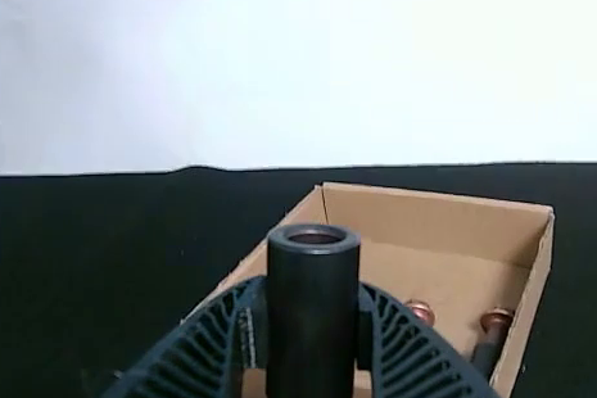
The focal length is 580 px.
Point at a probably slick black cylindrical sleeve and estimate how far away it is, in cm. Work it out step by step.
Pixel: (311, 262)
Endpoints: (269, 319), (355, 321)
Span in the image = sqrt((355 - 269)**2 + (321 - 319)**2) = 86 px
True span ~ 1.8 cm
Distance = focal length * true span / span in the image = 580 * 1.8 / 86 = 12.1 cm
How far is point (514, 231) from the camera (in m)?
0.338
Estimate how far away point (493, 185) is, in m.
0.440
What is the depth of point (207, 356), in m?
0.102
